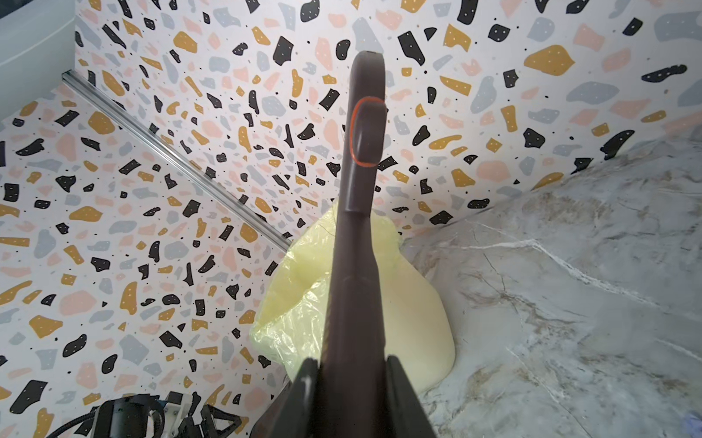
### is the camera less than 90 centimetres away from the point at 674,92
yep

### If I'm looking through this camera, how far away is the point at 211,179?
~94.5 centimetres

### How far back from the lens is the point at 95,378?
~68.6 centimetres

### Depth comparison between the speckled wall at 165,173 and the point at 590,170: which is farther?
the speckled wall at 165,173

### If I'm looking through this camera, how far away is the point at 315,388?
~8.5 centimetres

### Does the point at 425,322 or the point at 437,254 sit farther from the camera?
the point at 437,254

